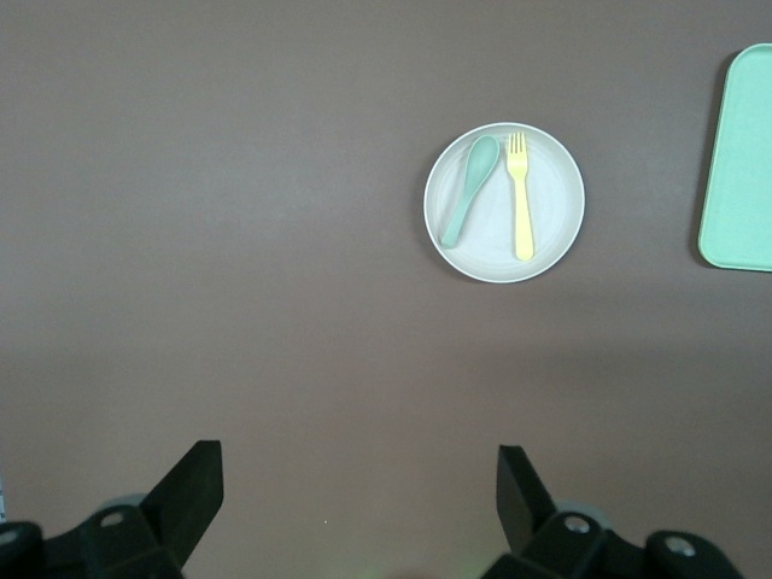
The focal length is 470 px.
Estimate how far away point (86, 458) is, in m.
0.706
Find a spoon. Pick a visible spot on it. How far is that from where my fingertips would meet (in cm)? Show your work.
Where the fingertips would meet: at (360, 471), depth ≈ 16.4 cm
Spoon: at (467, 188), depth ≈ 59.9 cm
Ahead = object depth - fingertip depth = 59.9 - 16.4 = 43.5 cm
Right of the fingertips ≈ 11.0 cm
Down from the fingertips ≈ -19.8 cm
Distance = √(ahead² + right² + down²) = √(43.5² + 11.0² + (-19.8)²) = 49.0 cm
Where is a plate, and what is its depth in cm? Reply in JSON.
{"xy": [554, 205], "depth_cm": 60.0}
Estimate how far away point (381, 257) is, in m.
0.631
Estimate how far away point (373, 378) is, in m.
0.652
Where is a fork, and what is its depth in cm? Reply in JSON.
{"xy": [521, 199], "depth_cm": 59.8}
